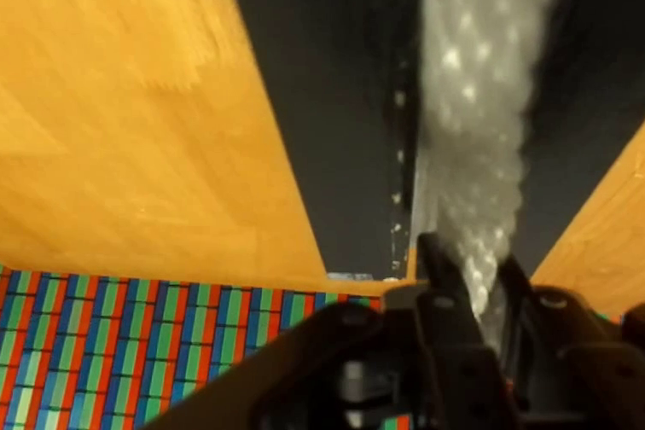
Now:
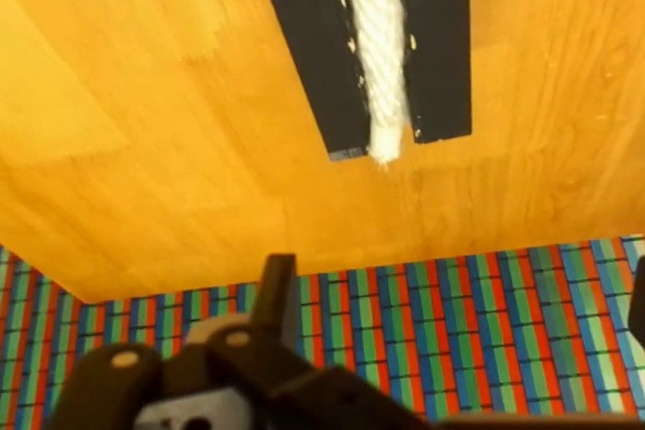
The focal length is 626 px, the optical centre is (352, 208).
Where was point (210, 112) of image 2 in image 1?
[179, 142]
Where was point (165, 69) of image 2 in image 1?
[121, 91]
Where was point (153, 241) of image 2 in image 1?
[96, 237]
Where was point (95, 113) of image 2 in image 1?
[22, 118]
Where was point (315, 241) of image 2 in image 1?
[288, 265]
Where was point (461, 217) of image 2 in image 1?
hidden
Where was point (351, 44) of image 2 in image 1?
[392, 197]
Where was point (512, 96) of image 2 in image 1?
hidden
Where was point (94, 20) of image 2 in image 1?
[18, 21]
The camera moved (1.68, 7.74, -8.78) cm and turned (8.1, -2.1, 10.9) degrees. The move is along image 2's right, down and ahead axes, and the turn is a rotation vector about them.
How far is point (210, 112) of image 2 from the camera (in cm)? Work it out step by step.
In image 1: (179, 142)
Lens distortion: small
Without the rotation = (179, 142) rotated by (-8.1, 2.1, -10.9) degrees = (203, 262)
Parallax in y = 262 - 112 = 150 px
Pixels from centre = 262 - 208 = 54 px
Depth = (focal length × move down - pixels from centre × move ahead) / parallax = (626 × 7.74 - 54 × (-8.78)) / 150 = (4845.24 - (-474.12)) / 150 = 5319.36 / 150 = 35.5 cm
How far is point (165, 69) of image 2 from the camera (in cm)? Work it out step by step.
In image 1: (121, 91)
Lens distortion: small
Without the rotation = (121, 91) rotated by (-8.1, 2.1, -10.9) degrees = (140, 223)
Parallax in y = 223 - 69 = 154 px
Pixels from centre = 223 - 208 = 15 px
Depth = (focal length × move down - pixels from centre × move ahead) / parallax = (626 × 7.74 - 15 × (-8.78)) / 154 = (4845.24 - (-131.7)) / 154 = 4976.94 / 154 = 32.3 cm
